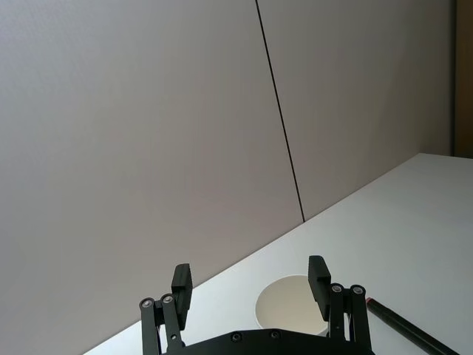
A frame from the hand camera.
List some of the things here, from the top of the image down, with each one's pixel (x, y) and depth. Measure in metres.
white bowl: [288, 303]; 0.336 m
black marker: [372, 304]; 0.385 m

